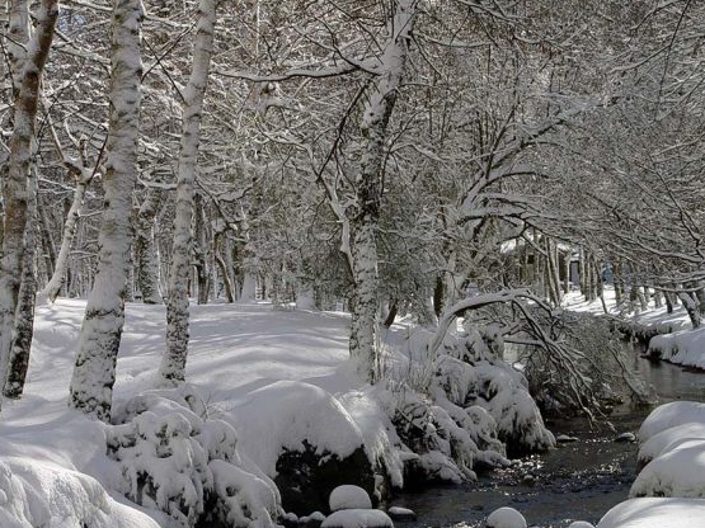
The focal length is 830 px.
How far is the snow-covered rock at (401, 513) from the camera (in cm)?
1011.7
